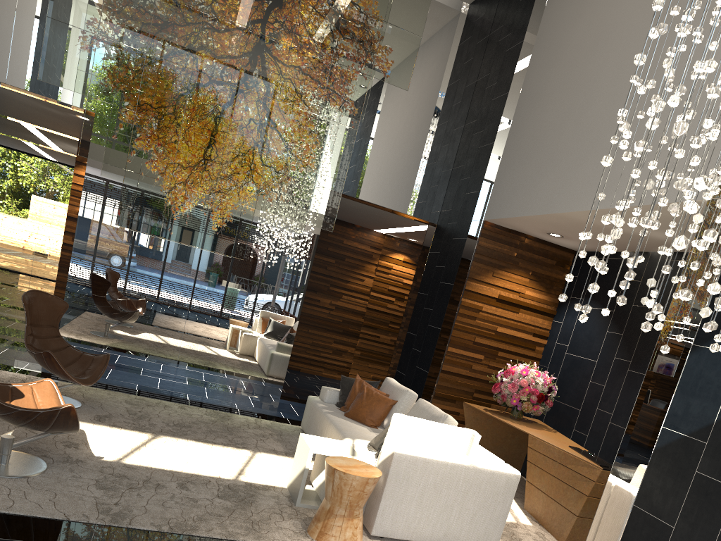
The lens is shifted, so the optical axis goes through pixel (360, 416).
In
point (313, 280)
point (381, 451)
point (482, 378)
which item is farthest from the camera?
point (313, 280)

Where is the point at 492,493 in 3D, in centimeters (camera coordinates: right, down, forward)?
(96, 56, 442)

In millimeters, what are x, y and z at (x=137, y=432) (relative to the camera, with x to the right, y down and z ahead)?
(-1912, 141, 5209)

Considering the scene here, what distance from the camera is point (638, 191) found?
4.63m

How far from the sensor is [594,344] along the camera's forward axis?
674 cm

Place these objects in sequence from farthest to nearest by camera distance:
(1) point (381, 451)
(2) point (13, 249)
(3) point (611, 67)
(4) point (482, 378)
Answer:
(2) point (13, 249)
(4) point (482, 378)
(3) point (611, 67)
(1) point (381, 451)

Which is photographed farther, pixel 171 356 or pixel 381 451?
pixel 171 356

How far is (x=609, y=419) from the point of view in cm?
630

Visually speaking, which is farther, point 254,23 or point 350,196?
point 350,196

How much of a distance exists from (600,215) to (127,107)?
4711 millimetres

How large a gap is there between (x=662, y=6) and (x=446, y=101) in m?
6.08

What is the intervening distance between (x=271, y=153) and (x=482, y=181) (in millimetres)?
2484

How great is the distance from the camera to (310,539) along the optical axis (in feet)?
13.1

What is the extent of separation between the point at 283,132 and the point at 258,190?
0.67 meters

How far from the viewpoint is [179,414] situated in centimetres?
614

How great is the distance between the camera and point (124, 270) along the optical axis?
7.32 meters

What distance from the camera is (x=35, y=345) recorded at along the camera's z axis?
5.29 meters

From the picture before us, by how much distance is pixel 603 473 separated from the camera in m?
5.20

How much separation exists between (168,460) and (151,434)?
61cm

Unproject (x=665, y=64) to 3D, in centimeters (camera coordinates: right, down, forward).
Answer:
(120, -139, 239)

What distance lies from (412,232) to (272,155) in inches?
144

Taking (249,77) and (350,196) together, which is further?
(350,196)

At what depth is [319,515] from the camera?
4.04 meters
